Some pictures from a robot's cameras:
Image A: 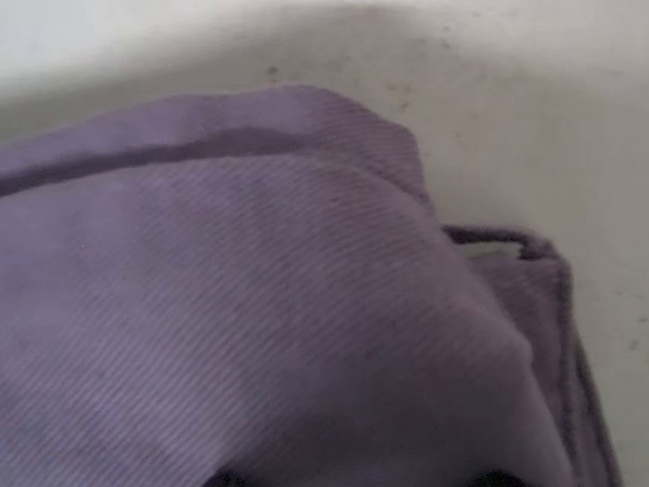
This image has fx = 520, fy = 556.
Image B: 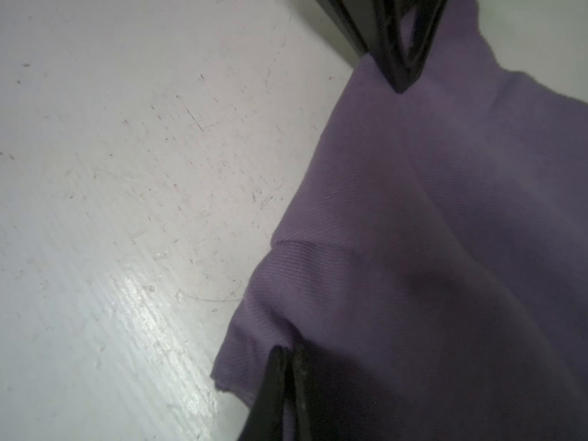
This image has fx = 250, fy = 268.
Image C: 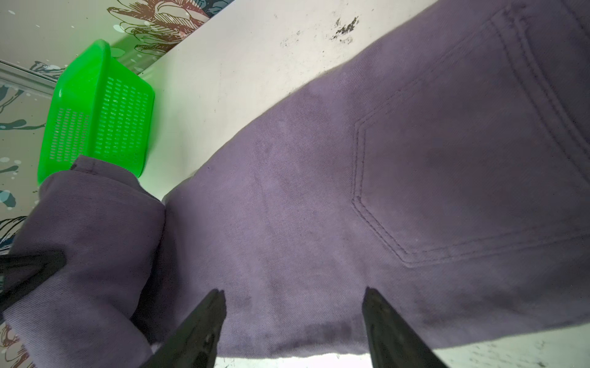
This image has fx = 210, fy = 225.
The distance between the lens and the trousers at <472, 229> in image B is 5.1 in.
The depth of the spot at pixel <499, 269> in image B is 5.0 in.
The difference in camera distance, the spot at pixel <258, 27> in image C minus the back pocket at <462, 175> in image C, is 6.0 in.
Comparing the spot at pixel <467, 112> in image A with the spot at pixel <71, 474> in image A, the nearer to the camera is the spot at pixel <71, 474> in image A.
